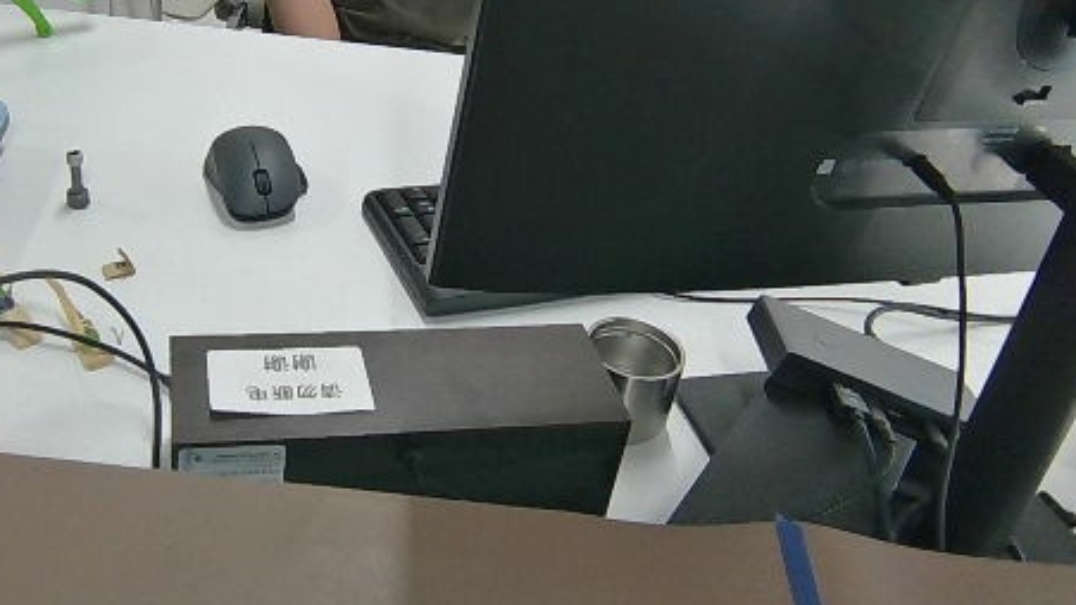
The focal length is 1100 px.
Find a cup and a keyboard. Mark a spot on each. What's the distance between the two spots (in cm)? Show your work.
Cup: pixel (639, 356), depth ≈ 64.5 cm
Keyboard: pixel (401, 213), depth ≈ 79.2 cm
Offset in the image plane ≈ 16.2 cm
Depth offset = 79.2 - 64.5 = 14.7 cm
Total distance = √(offset in the image plane² + depth offset²) = √(16.2² + 14.7²) = 21.9 cm
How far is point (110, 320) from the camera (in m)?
0.683
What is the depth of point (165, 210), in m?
0.794
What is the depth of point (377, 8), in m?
1.367
